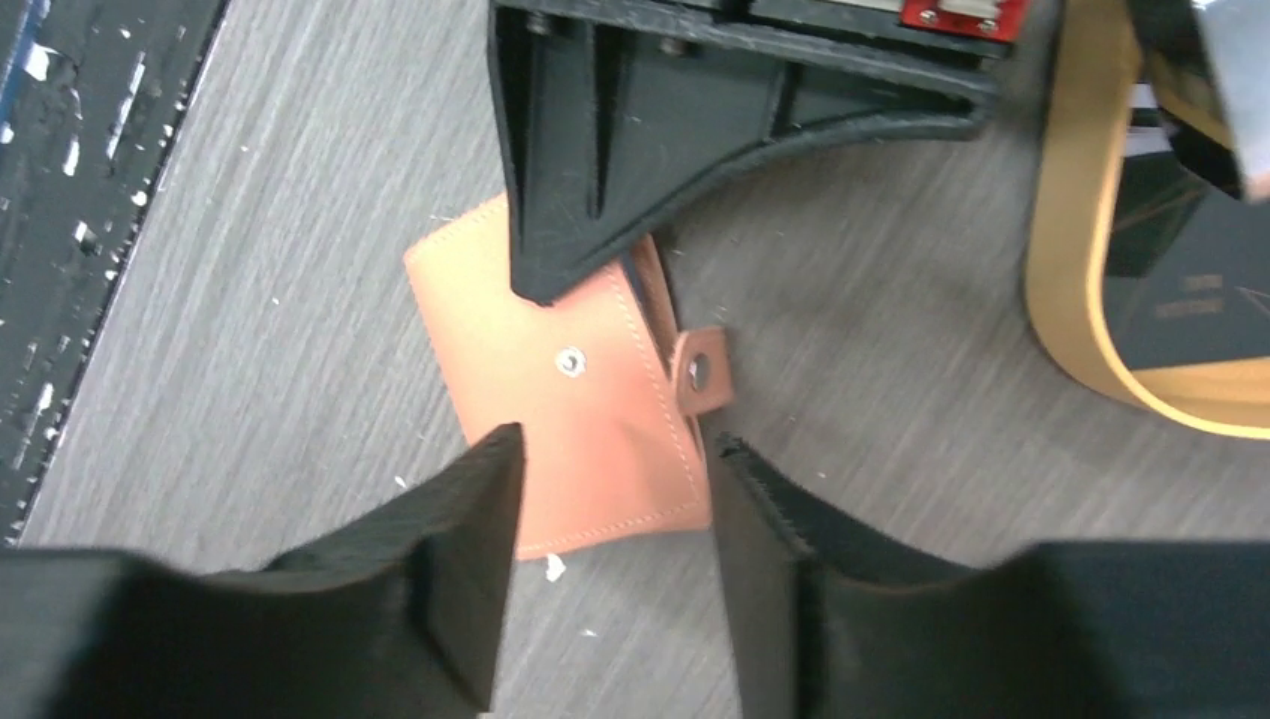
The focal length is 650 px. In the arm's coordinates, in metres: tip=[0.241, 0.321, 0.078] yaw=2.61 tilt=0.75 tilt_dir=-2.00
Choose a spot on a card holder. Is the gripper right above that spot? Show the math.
Card holder: at (584, 367)
Where the gripper would land: (627, 415)
Offset right in the picture ≈ -0.013 m
Offset up in the picture ≈ 0.013 m
Picture right, in the arm's axes = (cos(yaw), sin(yaw)) = (cos(2.61), sin(2.61)) = (-0.862, 0.507)
Picture up, in the arm's axes = (-sin(yaw), cos(yaw)) = (-0.507, -0.862)
Move = offset right * picture right + offset up * picture up = -0.013 * (-0.862, 0.507) + 0.013 * (-0.507, -0.862) = (0.005, -0.018) m
Target = tip + move = (0.241, 0.321) + (0.005, -0.018) = (0.246, 0.303) m
Length of the move = sqrt(0.005^2 + (-0.018)^2) = 0.019 m
Lined up (within 0.02 m)? 0.019 < 0.02, so yes
